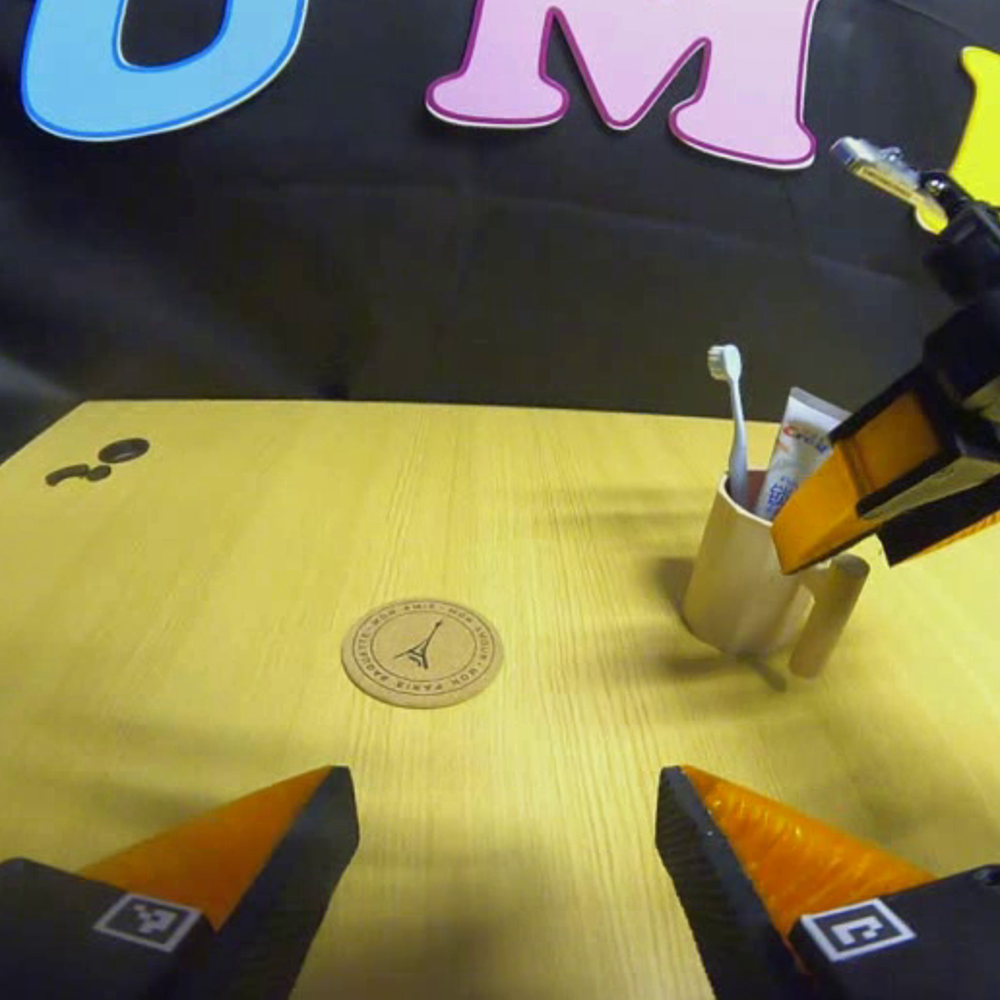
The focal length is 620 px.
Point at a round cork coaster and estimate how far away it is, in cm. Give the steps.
Position in the image: (419, 654)
Opposite edges: (342, 654), (502, 654)
Apparent size = 502 - 342 = 160 px
Physical size ~ 9.0 cm
Depth = focal length * physical size / apparent size = 620 * 9.0 / 160 = 34.9 cm
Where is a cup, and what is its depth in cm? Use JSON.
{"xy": [756, 605], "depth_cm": 33.0}
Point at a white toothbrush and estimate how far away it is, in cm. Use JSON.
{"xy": [729, 359], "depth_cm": 33.2}
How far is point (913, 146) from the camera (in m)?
0.421
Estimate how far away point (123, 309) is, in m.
0.499
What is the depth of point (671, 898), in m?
0.210
